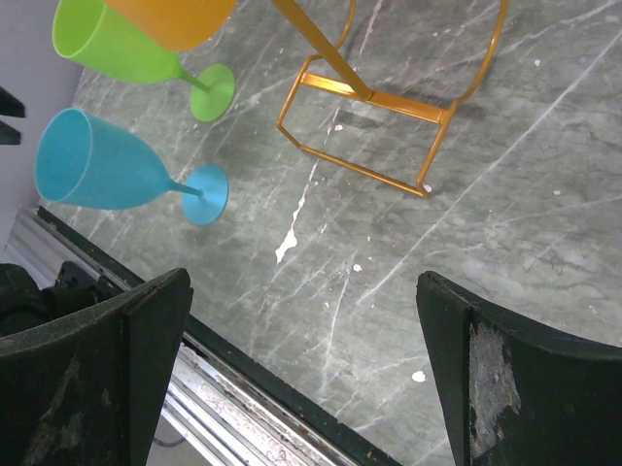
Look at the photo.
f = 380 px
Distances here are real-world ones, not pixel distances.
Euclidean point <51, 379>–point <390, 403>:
30.3 centimeters
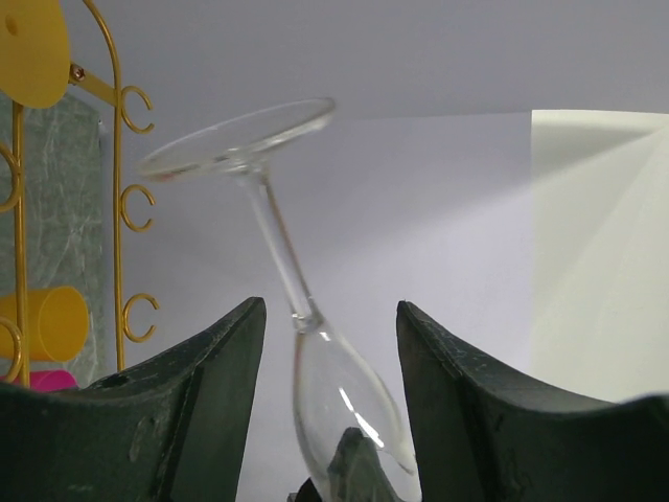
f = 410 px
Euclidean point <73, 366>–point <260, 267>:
37.4 centimeters
